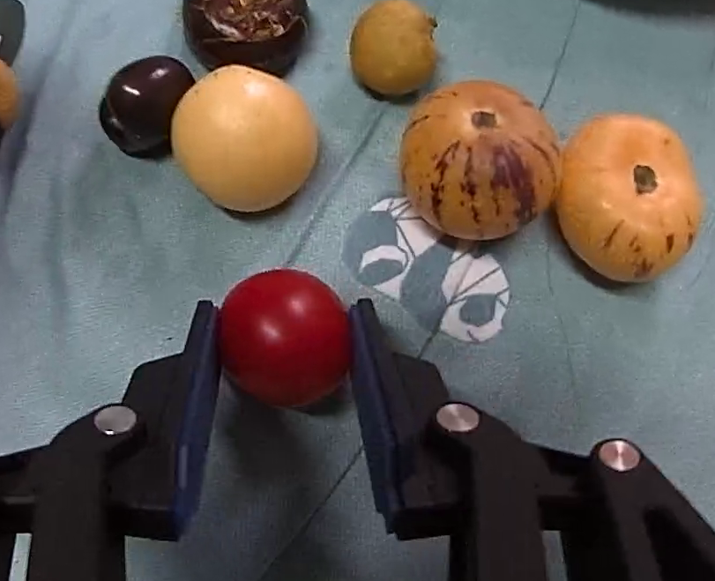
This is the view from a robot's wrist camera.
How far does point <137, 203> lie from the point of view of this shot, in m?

The depth is 0.15 m.

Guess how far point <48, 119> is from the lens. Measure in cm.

Its depth is about 15 cm.

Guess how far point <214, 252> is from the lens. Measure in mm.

Estimated at 144 mm.

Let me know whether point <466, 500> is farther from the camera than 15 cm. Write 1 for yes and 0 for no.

0

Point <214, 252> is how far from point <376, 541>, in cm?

Around 9 cm.

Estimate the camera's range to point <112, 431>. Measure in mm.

It's 76 mm away.

